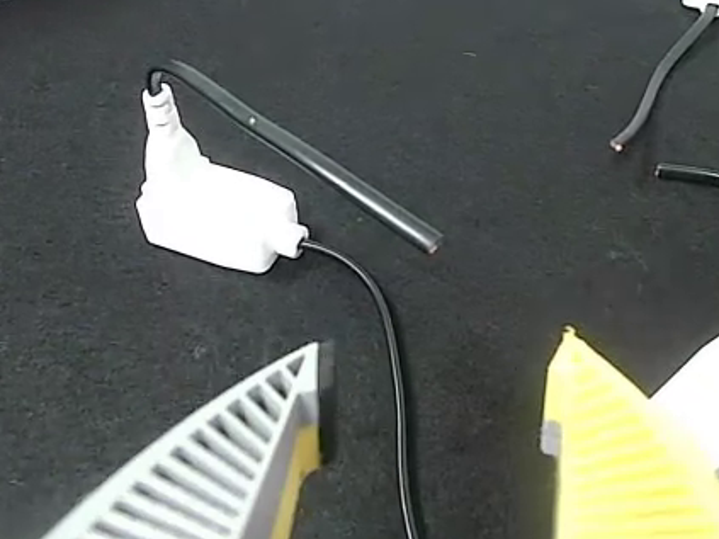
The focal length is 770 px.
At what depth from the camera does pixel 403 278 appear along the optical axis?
25.5 cm

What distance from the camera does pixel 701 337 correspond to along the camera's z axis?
0.235 meters

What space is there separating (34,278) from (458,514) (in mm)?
159

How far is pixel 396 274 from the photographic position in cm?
25.6

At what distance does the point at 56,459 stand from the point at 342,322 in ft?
0.296

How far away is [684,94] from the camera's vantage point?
0.308 metres

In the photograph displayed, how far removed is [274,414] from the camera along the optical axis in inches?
4.39

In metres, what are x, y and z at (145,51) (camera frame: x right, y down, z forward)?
(-0.098, -0.099, 0.348)

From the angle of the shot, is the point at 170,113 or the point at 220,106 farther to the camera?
the point at 170,113

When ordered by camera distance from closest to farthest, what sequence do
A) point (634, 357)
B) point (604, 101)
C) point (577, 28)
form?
point (634, 357) → point (604, 101) → point (577, 28)

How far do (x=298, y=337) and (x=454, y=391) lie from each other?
0.168ft

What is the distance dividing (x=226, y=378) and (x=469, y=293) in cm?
8.1

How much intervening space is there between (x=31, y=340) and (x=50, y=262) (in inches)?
1.29

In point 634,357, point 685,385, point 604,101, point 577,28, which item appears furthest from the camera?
point 577,28

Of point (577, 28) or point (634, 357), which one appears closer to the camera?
point (634, 357)

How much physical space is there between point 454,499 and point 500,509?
0.012m

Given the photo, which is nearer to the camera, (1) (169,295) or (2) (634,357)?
(2) (634,357)

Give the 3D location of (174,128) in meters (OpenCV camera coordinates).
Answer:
(-0.059, -0.045, 0.242)

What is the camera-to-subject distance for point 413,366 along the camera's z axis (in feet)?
0.766

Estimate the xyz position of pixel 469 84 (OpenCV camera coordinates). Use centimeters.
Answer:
(4.6, -7.8, 32.0)

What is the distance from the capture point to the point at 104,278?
26.2 cm

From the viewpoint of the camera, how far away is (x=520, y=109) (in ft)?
1.010

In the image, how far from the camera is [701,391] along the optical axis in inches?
7.47
